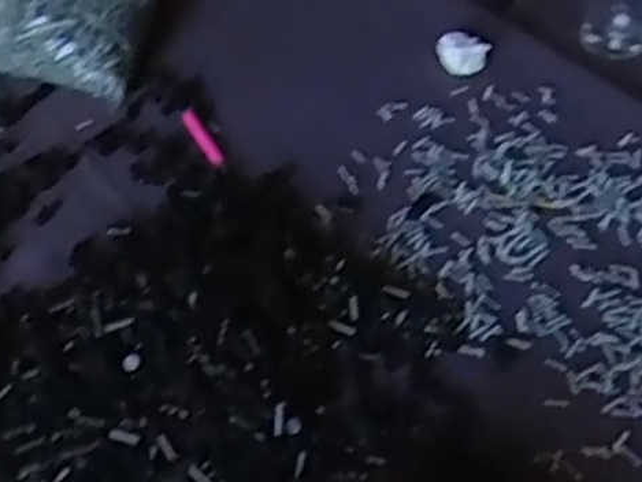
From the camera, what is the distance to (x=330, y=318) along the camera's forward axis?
52.2 cm

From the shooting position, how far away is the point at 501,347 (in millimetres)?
518

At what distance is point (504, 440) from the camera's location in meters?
0.476

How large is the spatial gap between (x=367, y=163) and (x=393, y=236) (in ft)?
0.255

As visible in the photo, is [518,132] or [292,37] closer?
[518,132]

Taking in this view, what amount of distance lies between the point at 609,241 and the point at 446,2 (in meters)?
0.296

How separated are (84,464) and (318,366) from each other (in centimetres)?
14.6

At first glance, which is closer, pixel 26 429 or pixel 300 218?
pixel 26 429

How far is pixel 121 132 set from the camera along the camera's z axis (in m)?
0.668

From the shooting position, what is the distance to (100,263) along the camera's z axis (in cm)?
54.9

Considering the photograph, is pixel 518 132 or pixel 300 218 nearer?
pixel 300 218

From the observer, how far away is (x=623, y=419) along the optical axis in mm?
485

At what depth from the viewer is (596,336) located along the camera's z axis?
52.2cm

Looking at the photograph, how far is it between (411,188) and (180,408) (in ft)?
0.799

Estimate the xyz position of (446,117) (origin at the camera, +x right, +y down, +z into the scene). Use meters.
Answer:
(0.100, -0.098, 0.660)

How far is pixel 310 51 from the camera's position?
0.737 m

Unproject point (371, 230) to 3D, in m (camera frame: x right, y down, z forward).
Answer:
(0.036, -0.007, 0.583)

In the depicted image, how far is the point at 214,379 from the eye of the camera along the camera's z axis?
47.8 centimetres

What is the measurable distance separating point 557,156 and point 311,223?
0.642 ft

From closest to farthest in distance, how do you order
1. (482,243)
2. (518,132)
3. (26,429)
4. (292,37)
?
(26,429), (482,243), (518,132), (292,37)

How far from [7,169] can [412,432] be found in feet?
1.227

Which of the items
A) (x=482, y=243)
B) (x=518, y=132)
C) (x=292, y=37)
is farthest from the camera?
(x=292, y=37)

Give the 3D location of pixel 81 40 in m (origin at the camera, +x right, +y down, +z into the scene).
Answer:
(-0.196, -0.164, 0.672)
